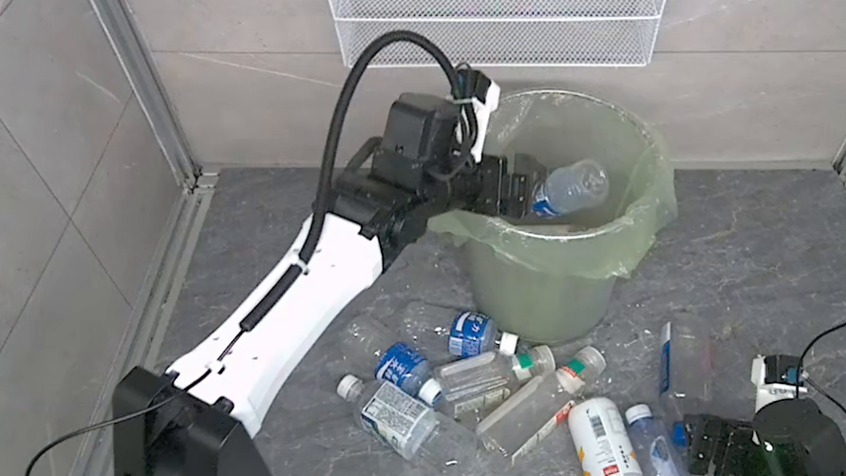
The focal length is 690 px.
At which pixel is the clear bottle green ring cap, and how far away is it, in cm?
(468, 388), 90.2 cm
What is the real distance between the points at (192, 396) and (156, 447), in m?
0.074
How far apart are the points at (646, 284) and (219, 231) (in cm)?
69.9
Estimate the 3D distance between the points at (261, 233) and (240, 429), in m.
0.732
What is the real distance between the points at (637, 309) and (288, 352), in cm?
66.0
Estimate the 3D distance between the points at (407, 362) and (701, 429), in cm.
38.4
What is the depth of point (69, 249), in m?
0.911
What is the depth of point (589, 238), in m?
0.772
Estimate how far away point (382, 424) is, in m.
0.867
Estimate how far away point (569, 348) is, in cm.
99.6
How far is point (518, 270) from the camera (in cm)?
83.8
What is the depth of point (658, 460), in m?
0.905
